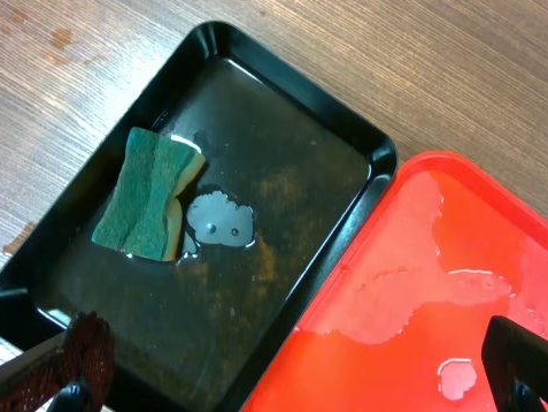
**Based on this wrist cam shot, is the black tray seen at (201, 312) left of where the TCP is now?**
Yep

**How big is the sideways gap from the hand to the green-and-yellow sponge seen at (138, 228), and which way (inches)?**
4.6 in left

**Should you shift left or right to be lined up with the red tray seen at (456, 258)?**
Right

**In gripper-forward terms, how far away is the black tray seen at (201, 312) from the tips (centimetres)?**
15.8 cm

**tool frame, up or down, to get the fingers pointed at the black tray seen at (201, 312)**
Down

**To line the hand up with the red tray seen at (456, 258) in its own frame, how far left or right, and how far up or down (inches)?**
5.5 in right, 4.4 in down

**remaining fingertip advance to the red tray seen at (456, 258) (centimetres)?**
20.2 cm

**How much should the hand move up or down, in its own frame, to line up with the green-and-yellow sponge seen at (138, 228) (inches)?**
2.4 in down

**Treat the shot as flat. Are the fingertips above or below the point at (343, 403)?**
Above

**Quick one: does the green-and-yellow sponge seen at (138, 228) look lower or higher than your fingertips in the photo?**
Higher

